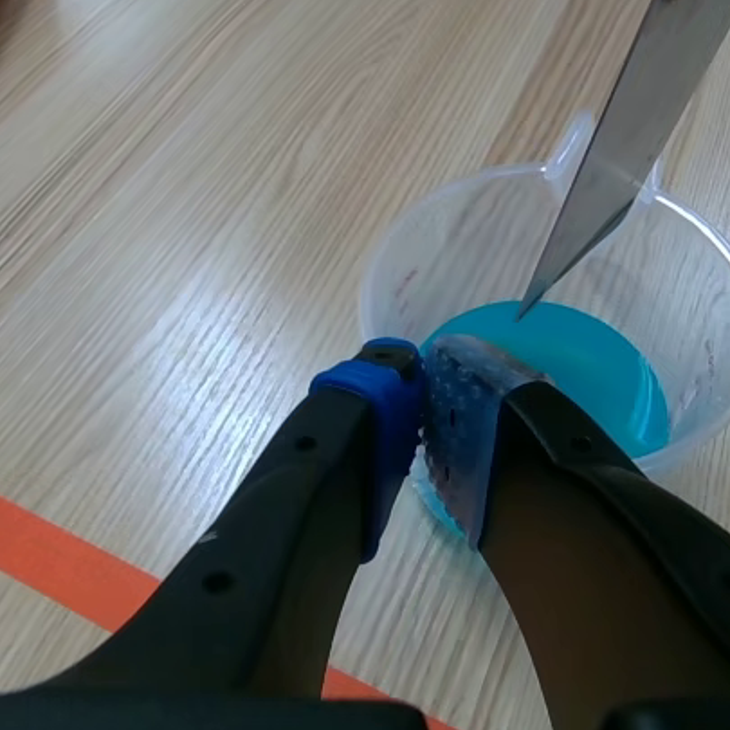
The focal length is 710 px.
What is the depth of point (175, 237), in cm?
31.0
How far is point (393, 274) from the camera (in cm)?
19.4
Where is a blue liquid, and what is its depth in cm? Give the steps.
Position in the image: (595, 366)
Edge pixels: (469, 311), (667, 415)
Size in the image = sqrt((667 - 469)^2 + (415 - 311)^2) = 224 px
Physical size: about 6.8 cm
Distance = focal length * physical size / size in the image = 710 * 6.8 / 224 = 21.6 cm
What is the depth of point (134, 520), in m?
0.238
